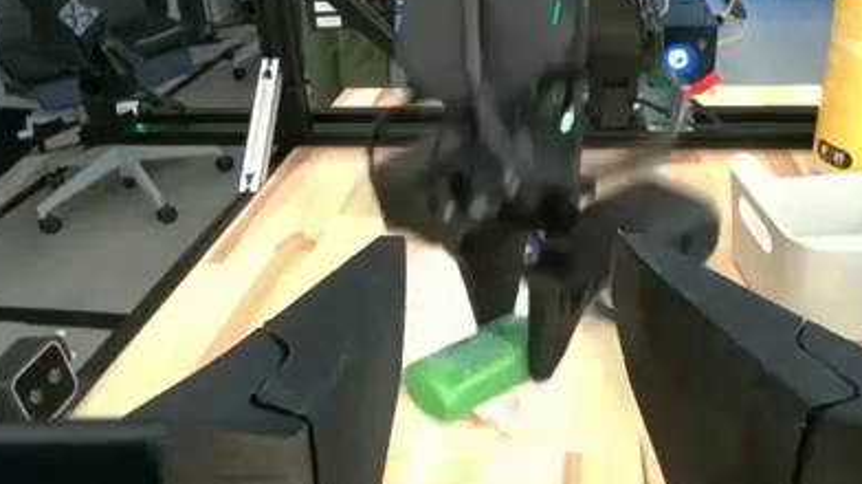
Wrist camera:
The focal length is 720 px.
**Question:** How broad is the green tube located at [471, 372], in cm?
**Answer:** 3.1

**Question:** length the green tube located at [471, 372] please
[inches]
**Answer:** 2.5

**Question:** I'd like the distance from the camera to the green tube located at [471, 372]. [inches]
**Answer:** 13.9

